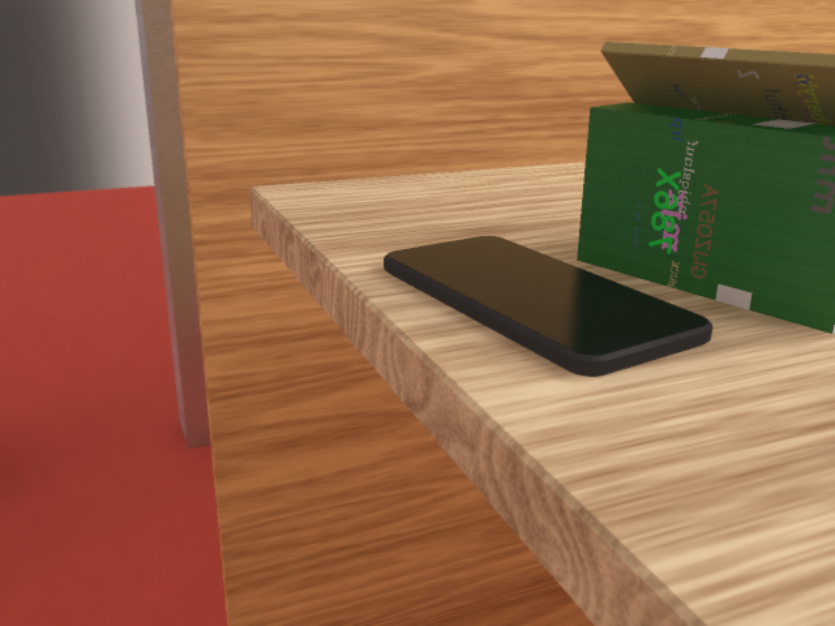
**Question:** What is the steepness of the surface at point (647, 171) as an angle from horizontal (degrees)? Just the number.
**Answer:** 90

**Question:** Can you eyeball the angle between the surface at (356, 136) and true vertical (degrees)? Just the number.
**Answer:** 0

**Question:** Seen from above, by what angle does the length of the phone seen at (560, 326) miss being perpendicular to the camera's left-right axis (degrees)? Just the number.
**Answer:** 32

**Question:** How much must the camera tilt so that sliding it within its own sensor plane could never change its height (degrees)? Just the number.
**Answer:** 69

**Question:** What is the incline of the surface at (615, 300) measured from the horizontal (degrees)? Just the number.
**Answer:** 0

